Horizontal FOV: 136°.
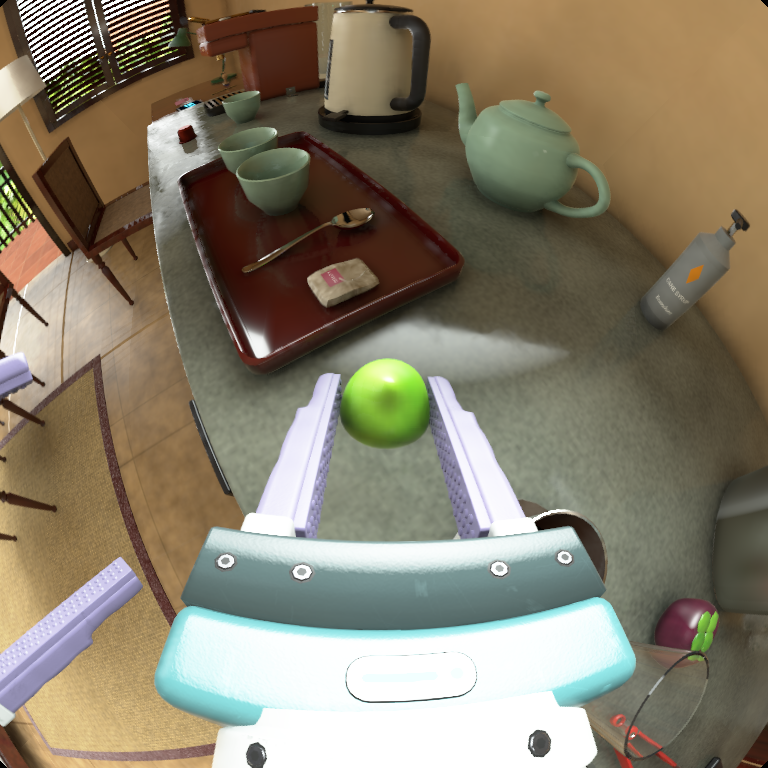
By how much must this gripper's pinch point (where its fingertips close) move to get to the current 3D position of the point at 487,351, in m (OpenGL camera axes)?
(0.082, 0.029, -0.077)

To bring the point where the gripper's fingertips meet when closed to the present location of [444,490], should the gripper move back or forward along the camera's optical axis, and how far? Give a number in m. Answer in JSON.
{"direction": "forward", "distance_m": 0.032}

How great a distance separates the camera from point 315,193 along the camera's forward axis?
0.32 m

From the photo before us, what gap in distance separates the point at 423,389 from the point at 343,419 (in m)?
0.04

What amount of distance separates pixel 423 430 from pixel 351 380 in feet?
0.13

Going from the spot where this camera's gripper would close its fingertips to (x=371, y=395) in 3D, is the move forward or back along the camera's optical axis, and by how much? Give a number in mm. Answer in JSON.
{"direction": "back", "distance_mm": 34}

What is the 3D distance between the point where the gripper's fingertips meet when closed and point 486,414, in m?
0.09

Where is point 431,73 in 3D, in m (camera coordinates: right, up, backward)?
(0.102, 0.664, -0.462)

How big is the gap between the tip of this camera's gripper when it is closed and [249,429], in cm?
10.6

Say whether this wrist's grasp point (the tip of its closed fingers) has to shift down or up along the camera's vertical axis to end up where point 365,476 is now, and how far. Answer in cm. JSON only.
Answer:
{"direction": "down", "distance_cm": 5.6}

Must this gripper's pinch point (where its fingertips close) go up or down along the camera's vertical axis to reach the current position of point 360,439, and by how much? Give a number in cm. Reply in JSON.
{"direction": "down", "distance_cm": 2.2}

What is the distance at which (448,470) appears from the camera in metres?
0.11

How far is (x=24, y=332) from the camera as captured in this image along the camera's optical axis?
1246mm

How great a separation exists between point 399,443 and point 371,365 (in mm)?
37

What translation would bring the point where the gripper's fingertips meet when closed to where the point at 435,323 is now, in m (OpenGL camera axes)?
(0.041, 0.051, -0.085)

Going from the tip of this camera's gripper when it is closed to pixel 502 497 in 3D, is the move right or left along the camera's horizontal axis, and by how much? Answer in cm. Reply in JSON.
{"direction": "right", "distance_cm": 3.4}

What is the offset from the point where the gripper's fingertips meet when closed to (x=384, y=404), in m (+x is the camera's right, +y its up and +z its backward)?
(0.000, -0.005, 0.035)

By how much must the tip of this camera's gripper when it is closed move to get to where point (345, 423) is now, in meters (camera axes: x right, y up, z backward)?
(-0.017, -0.015, 0.023)

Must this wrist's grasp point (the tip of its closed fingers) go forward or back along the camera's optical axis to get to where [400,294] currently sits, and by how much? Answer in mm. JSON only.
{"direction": "forward", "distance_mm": 70}

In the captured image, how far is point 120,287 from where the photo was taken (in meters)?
1.21
